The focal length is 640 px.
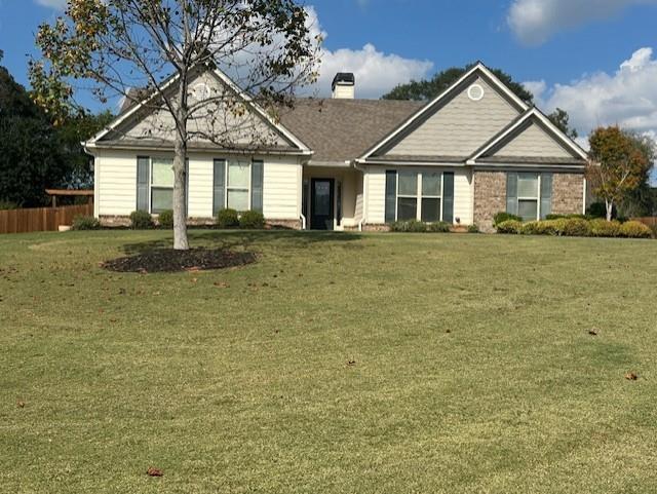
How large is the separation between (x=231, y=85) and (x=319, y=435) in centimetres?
1407

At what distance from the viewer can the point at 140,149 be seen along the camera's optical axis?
75.2ft

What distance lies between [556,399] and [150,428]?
3.36 metres

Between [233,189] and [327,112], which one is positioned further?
[327,112]

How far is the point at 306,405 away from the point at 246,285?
5858 millimetres

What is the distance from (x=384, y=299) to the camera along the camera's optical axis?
9867mm

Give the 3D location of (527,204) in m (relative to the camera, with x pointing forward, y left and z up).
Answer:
(24.48, -7.66, 1.62)

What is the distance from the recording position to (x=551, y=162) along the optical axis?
24281mm

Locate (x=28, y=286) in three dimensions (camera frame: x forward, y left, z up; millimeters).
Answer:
(11180, 5284, -686)

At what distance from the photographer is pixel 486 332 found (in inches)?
309

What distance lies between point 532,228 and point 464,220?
3975mm

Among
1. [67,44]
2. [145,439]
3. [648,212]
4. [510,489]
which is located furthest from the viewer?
[648,212]

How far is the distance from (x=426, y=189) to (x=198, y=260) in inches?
547

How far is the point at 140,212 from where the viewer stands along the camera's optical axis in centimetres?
2272

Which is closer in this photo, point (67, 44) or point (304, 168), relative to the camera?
point (67, 44)

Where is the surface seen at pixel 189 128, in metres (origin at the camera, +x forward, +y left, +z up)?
(23.88, 5.23, 4.44)

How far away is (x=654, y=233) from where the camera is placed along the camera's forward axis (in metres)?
22.8

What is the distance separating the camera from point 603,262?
1318 centimetres

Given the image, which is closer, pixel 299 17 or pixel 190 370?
pixel 190 370

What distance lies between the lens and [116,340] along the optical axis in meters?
7.69

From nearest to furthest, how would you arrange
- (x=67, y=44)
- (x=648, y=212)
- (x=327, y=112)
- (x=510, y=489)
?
(x=510, y=489) < (x=67, y=44) < (x=327, y=112) < (x=648, y=212)

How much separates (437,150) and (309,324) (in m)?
17.9

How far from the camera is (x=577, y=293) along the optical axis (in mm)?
10242
